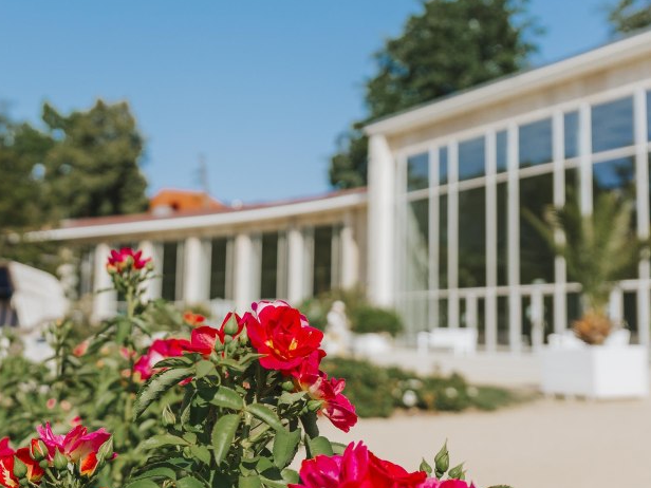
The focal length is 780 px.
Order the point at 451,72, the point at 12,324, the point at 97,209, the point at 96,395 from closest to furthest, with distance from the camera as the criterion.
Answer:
the point at 96,395 → the point at 12,324 → the point at 451,72 → the point at 97,209

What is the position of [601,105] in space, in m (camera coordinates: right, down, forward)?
(6.61, -3.37, 19.82)

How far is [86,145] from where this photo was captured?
1745 inches

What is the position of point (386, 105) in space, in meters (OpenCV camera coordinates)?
(2.89, -6.80, 38.70)

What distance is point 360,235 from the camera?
1081 inches

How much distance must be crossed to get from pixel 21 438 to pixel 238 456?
1.22 meters

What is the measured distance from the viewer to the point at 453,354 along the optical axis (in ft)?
66.4

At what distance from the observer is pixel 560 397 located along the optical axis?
1129 centimetres

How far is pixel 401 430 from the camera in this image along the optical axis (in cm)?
650

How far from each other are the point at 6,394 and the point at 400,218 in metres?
22.8

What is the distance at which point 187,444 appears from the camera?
1.13 meters

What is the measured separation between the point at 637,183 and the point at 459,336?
5666 millimetres

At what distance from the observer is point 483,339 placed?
21.5 meters

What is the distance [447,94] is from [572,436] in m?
31.9

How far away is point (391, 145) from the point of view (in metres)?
25.7

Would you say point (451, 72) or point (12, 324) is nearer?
point (12, 324)

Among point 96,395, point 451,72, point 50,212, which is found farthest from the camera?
point 451,72

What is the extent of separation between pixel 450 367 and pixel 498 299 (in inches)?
213

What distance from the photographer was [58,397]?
2420 mm

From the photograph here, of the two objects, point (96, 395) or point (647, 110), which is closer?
point (96, 395)

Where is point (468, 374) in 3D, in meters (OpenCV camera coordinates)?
(2.67, 2.47, 15.22)

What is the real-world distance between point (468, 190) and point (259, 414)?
73.4ft
